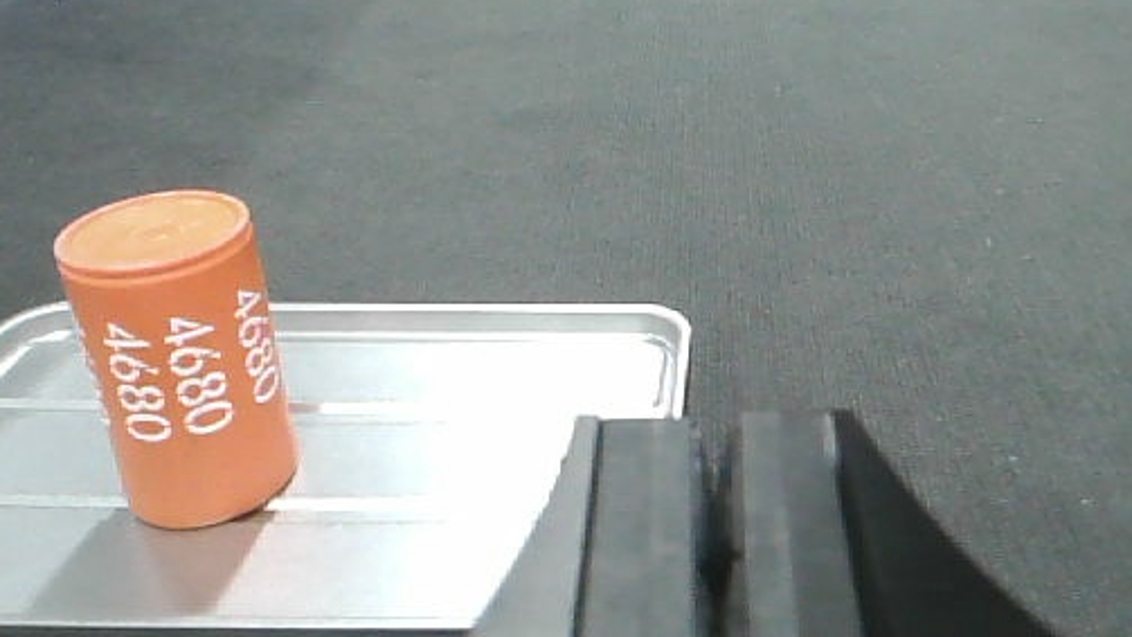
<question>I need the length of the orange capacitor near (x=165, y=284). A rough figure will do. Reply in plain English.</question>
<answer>The true length of the orange capacitor near (x=165, y=284), not its pixel size, is 9 centimetres.</answer>
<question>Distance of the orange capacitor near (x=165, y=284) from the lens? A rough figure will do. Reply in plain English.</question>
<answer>The orange capacitor near (x=165, y=284) is at a depth of 28 centimetres.</answer>
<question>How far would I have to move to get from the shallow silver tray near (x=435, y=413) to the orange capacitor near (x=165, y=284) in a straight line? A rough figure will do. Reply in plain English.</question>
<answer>The shallow silver tray near (x=435, y=413) and the orange capacitor near (x=165, y=284) sit about 10 centimetres from each other.</answer>
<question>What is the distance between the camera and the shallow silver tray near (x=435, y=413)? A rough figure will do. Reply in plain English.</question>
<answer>In camera coordinates, the shallow silver tray near (x=435, y=413) has a depth of 35 centimetres.</answer>
